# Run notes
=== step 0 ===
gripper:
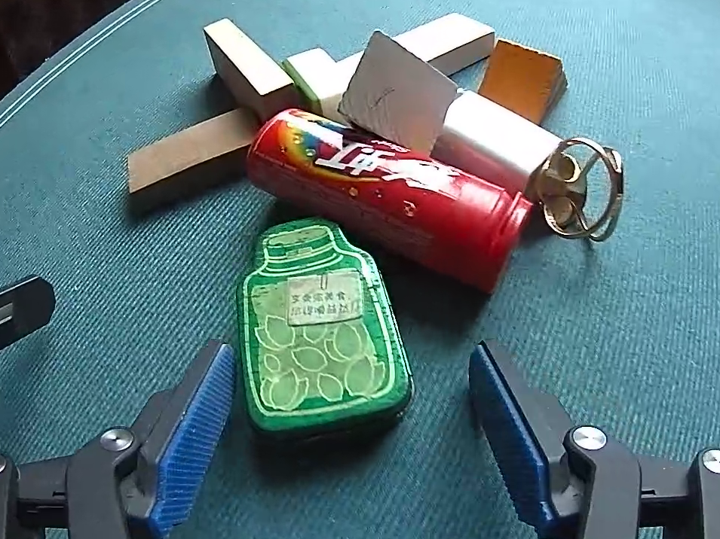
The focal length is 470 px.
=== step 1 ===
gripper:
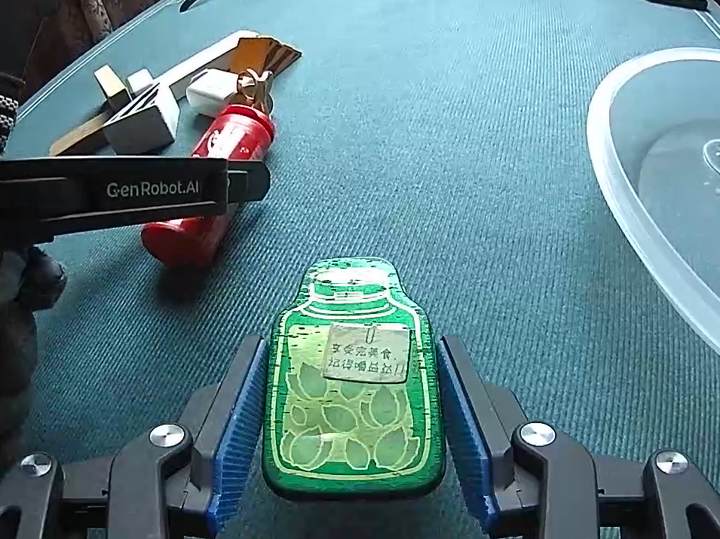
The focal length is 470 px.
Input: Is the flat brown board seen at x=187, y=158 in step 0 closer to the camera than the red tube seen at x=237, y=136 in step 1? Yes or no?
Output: Yes.
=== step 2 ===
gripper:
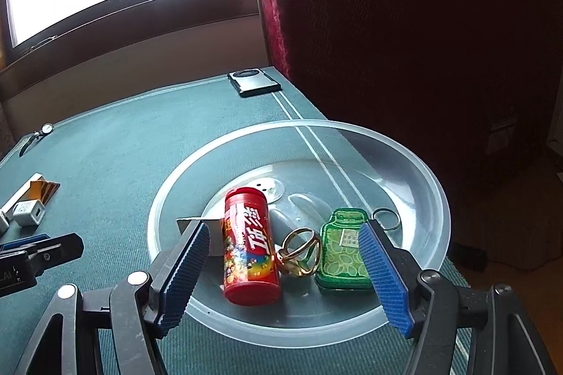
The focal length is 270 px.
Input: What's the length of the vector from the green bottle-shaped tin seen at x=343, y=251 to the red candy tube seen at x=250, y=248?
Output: Around 6.0 cm.
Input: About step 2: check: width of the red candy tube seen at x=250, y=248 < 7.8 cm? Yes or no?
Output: Yes.
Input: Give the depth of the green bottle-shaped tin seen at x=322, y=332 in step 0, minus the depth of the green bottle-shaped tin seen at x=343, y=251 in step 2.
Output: -4.3 cm.
